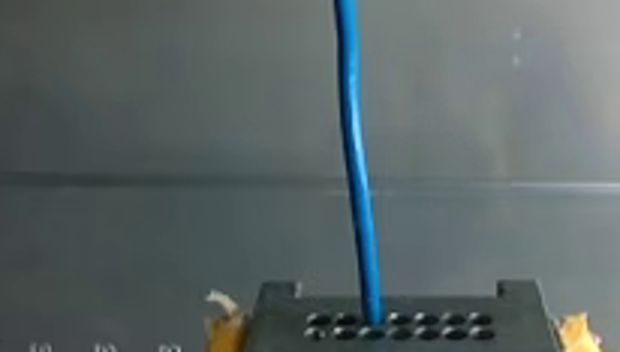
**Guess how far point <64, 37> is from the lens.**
About 27.0 cm from the camera.

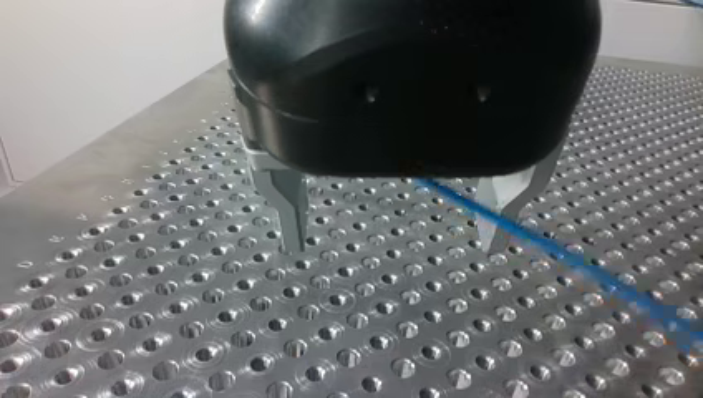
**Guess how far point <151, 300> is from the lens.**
About 20.2 cm from the camera.

